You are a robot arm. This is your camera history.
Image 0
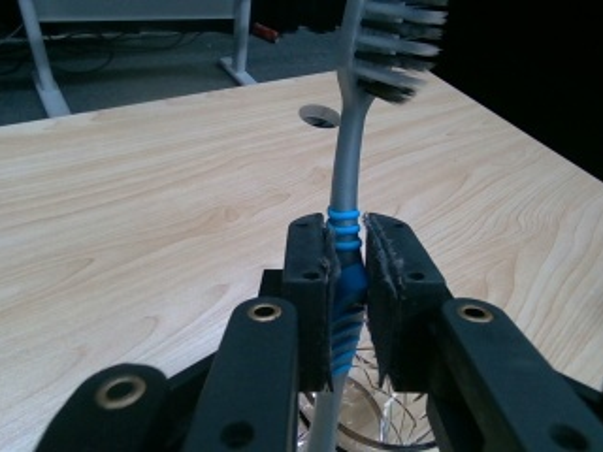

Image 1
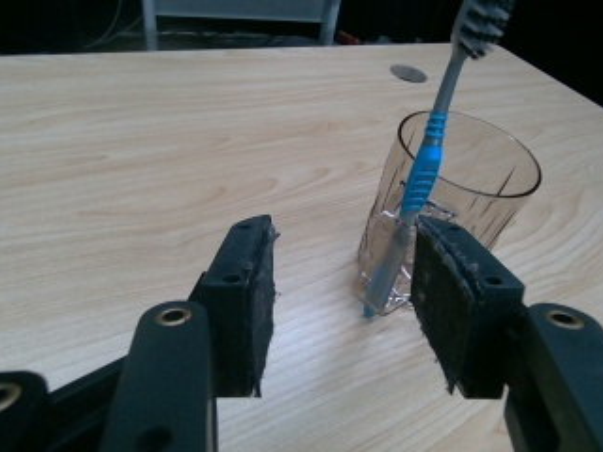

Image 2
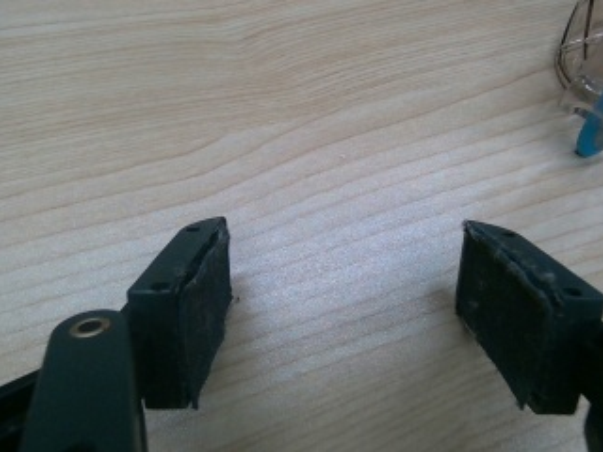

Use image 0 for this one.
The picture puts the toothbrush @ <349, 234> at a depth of 0.101 m.
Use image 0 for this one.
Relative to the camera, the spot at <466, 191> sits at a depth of 0.414 m.
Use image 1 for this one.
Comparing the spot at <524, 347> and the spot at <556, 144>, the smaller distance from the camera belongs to the spot at <524, 347>.
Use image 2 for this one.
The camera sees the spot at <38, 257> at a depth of 0.113 m.
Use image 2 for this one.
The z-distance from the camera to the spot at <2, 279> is 0.110 m.
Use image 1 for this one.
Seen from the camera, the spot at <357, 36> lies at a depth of 2.317 m.
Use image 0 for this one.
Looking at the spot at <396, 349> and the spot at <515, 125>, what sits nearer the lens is the spot at <396, 349>.
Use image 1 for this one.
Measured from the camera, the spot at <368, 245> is 0.259 m away.
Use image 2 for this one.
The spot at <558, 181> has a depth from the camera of 0.127 m.
